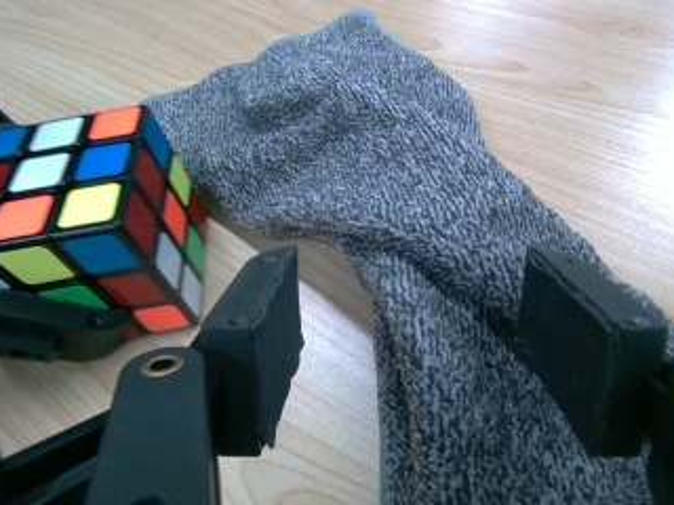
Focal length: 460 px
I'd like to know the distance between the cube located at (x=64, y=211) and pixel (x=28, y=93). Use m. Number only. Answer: 0.200
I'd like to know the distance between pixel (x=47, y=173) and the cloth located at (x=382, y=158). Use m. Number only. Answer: 0.103
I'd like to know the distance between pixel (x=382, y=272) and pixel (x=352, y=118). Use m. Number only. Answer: 0.072
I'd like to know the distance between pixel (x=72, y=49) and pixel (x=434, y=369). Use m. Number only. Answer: 0.324
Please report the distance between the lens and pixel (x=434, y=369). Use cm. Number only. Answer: 9.6
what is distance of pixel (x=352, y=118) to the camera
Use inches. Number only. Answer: 6.6
